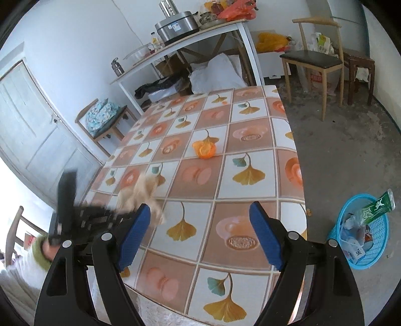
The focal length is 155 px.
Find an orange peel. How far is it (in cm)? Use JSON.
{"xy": [204, 149], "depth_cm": 28.8}
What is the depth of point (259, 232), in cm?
8.9
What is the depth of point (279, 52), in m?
1.13
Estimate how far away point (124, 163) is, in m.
0.44
